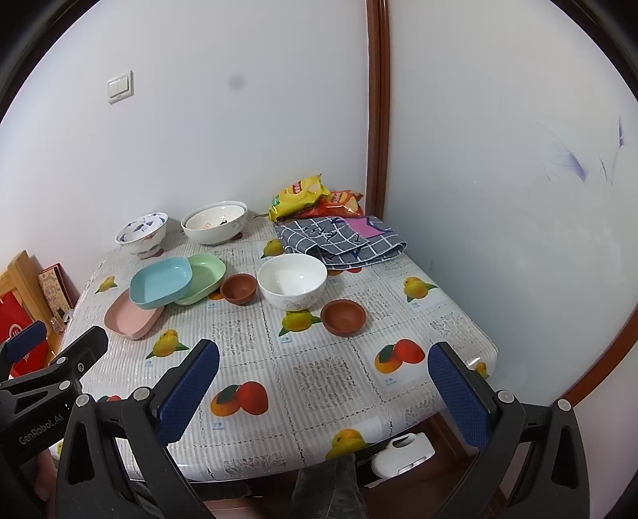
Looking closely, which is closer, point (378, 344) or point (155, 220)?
point (378, 344)

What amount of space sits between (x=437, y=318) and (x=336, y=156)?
614mm

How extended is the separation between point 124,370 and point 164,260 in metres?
0.258

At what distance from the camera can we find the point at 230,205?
2.308ft

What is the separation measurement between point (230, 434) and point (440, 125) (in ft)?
2.503

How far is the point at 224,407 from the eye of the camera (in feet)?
0.930

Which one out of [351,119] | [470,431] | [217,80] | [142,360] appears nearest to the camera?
[470,431]

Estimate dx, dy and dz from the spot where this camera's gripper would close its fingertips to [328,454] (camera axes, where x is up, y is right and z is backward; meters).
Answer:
(-0.193, 0.005, -0.118)

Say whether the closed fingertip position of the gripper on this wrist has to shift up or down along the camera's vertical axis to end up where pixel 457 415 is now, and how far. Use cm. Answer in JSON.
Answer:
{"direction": "down", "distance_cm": 2.0}

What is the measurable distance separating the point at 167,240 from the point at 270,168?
1.323 ft

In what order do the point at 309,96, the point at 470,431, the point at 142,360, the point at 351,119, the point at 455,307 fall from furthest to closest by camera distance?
the point at 351,119 > the point at 309,96 > the point at 455,307 > the point at 142,360 > the point at 470,431

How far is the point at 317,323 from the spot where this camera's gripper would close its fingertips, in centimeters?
29.0

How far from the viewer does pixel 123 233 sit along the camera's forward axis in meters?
0.558

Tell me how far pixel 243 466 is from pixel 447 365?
0.283 m

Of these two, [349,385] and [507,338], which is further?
[507,338]

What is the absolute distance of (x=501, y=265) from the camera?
17.48 inches

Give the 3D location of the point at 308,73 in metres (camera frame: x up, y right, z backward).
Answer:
(0.608, -0.047, -0.572)

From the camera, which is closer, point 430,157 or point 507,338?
point 507,338

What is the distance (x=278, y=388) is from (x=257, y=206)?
0.614 m

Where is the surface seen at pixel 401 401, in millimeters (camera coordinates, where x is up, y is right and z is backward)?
(-179, 107, -295)

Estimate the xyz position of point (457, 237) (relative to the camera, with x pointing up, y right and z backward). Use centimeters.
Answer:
(8.9, 34.2, -56.0)

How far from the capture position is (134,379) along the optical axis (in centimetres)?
29.0

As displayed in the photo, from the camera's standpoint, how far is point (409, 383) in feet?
1.039

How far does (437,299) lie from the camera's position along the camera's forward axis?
455 millimetres

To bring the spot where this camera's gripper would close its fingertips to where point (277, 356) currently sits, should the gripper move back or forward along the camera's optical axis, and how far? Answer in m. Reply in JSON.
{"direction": "forward", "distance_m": 0.228}

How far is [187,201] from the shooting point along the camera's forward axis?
0.672 meters

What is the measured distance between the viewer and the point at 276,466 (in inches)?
9.07
